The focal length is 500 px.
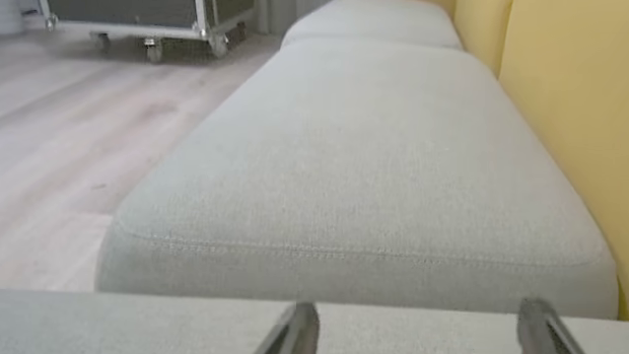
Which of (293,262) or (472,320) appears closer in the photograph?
(472,320)

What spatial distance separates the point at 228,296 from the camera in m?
0.518

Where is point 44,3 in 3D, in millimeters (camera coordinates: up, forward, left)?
(721, 2541, 1137)

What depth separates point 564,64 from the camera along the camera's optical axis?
0.839 meters

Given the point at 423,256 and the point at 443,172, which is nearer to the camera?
the point at 423,256

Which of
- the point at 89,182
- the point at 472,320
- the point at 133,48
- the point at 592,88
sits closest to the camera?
the point at 472,320

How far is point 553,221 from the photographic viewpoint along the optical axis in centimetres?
52.8

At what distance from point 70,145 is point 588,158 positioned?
58.25 inches

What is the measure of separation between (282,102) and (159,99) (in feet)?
4.551

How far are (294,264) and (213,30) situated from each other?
7.336ft

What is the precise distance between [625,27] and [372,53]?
0.648 m

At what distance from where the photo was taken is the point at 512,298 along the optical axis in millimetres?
483

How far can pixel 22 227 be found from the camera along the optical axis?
1.216 meters

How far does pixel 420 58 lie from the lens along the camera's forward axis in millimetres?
1195

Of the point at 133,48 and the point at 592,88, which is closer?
the point at 592,88

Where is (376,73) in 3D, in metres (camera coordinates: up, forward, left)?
(0.197, 1.016, -0.123)

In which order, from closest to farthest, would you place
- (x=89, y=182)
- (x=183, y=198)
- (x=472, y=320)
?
(x=472, y=320) → (x=183, y=198) → (x=89, y=182)

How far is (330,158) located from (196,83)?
181.9cm

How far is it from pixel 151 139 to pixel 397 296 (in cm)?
136.7

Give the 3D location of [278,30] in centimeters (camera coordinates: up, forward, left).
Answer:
(90.0, 348.4, 20.4)

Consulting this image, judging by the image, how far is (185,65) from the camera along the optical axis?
259.2 cm

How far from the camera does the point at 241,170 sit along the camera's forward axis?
599 millimetres

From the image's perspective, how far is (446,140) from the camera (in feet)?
2.266
